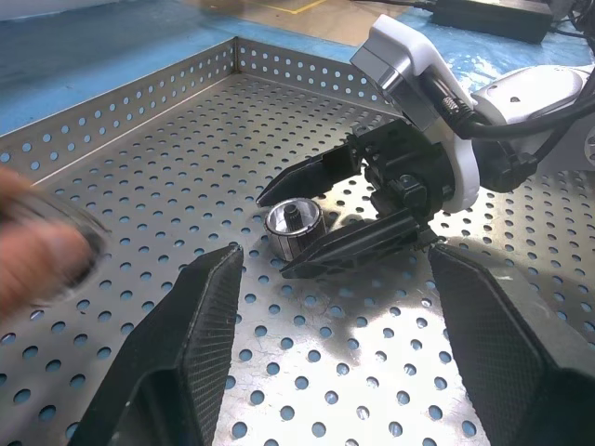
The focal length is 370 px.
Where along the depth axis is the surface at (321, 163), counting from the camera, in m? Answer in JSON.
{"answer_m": 0.238}

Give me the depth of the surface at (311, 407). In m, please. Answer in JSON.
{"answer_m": 0.157}

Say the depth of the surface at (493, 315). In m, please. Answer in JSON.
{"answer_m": 0.071}

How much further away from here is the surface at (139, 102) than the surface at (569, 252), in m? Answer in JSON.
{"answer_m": 0.078}

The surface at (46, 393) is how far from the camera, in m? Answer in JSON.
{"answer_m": 0.153}

